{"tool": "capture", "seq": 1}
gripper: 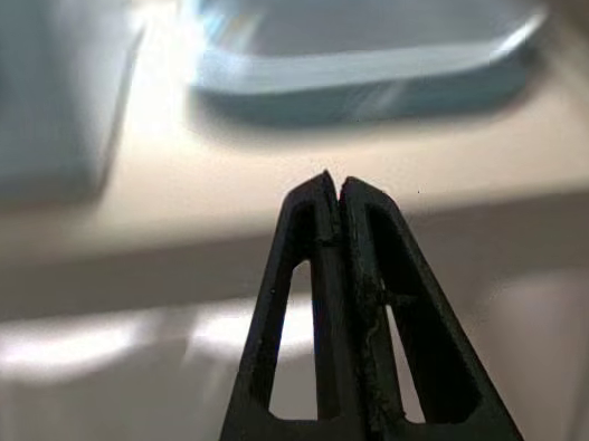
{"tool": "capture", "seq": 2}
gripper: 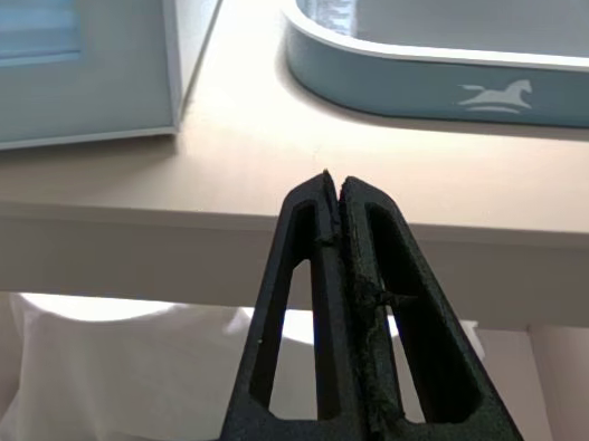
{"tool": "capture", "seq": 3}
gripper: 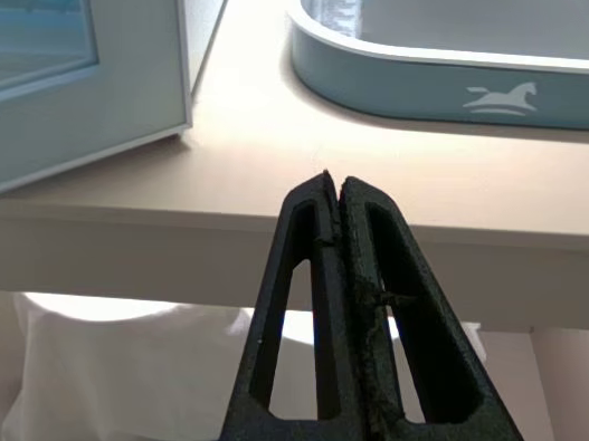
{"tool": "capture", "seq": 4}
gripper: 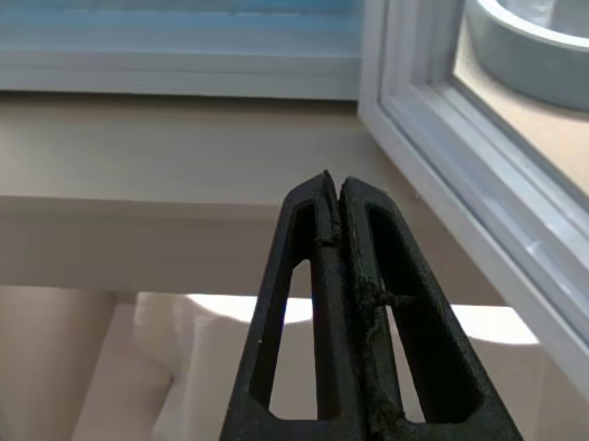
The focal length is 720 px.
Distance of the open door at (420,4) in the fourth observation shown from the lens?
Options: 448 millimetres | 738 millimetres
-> 448 millimetres
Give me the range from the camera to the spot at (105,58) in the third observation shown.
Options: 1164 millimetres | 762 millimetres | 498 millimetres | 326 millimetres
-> 498 millimetres
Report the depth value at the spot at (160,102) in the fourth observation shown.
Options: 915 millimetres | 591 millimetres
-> 591 millimetres
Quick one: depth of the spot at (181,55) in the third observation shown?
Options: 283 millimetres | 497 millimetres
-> 497 millimetres
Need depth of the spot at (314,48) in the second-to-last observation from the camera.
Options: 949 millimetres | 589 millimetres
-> 589 millimetres
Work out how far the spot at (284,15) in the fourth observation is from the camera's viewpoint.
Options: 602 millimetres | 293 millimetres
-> 602 millimetres
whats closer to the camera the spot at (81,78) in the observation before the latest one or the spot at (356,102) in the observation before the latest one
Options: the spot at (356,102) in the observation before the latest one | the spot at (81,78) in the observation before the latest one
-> the spot at (81,78) in the observation before the latest one
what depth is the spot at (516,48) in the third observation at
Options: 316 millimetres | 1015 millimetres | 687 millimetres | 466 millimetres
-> 687 millimetres
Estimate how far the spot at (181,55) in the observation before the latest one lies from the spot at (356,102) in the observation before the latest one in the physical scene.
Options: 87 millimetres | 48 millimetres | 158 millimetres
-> 158 millimetres
